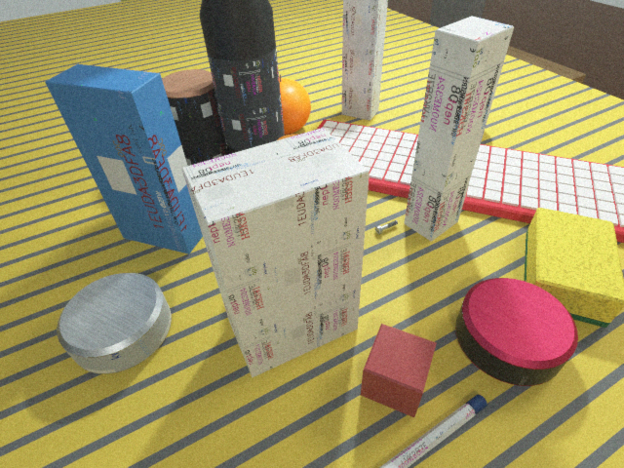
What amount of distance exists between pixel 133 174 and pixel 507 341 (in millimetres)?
344

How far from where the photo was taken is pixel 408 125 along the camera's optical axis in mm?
607

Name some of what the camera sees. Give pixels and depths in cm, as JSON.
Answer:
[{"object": "box", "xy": [453, 120], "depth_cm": 33.6}, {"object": "can", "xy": [114, 323], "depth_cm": 32.8}]

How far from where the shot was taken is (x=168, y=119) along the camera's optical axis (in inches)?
13.86

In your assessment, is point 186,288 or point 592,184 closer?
point 186,288

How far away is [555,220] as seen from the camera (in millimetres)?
392

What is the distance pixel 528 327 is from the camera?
31.1 centimetres

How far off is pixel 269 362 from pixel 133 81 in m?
0.248

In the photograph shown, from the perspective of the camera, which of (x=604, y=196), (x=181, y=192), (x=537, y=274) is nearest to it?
(x=537, y=274)

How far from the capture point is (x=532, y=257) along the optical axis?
1.228ft

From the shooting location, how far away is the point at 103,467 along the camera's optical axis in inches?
11.14

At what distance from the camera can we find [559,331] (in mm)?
308

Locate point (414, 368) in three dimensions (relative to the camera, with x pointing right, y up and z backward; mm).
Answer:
(72, -94, -283)

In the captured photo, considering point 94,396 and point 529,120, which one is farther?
point 529,120

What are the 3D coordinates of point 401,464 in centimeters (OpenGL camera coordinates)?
(5.9, -15.3, -26.9)

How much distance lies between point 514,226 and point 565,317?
14.7cm

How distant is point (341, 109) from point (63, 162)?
410 millimetres

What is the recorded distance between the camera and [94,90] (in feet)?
1.037
